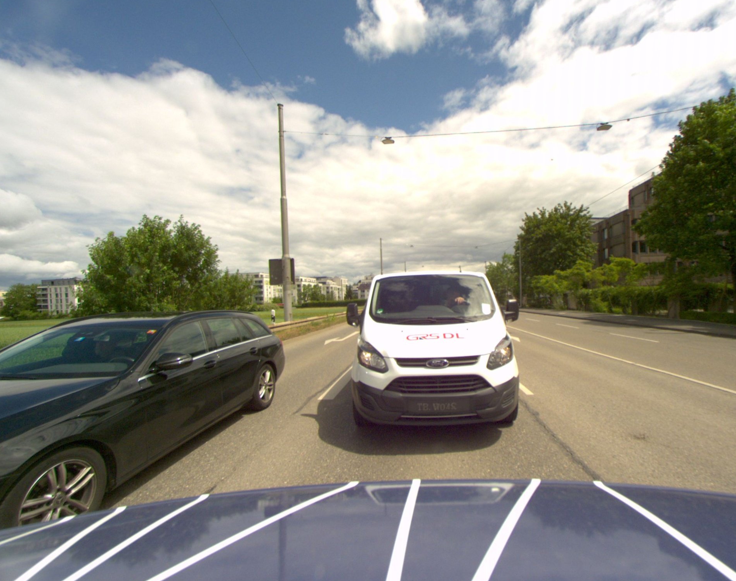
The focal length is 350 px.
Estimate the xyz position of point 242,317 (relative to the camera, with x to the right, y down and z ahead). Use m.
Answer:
(-4.12, 0.93, 12.83)

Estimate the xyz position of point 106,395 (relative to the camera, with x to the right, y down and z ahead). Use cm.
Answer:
(-208, 86, 319)

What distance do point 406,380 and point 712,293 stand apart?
1104 inches

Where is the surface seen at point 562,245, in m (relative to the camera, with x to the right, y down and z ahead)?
(26.12, -5.96, 43.94)

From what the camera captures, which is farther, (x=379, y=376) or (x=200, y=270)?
(x=200, y=270)

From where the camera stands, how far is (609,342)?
1149cm

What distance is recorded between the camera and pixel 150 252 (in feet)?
27.3

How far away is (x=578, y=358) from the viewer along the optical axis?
28.2ft

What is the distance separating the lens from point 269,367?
218 inches

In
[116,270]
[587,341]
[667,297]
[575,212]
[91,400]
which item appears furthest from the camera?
[575,212]

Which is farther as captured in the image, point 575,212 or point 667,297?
point 575,212

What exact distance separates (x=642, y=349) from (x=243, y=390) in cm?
1136

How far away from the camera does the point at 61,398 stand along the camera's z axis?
10.5 feet

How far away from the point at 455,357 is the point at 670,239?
69.8 ft

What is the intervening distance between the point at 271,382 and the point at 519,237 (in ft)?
174

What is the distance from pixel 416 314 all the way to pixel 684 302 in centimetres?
2540

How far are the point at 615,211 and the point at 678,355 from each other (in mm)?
48923

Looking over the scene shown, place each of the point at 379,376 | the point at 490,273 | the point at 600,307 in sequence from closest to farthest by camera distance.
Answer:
1. the point at 379,376
2. the point at 600,307
3. the point at 490,273

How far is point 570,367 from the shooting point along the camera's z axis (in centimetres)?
755

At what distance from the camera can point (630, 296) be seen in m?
25.8

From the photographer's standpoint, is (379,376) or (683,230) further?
(683,230)

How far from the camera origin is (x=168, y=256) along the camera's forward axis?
9167 millimetres

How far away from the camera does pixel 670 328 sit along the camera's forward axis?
47.9 ft
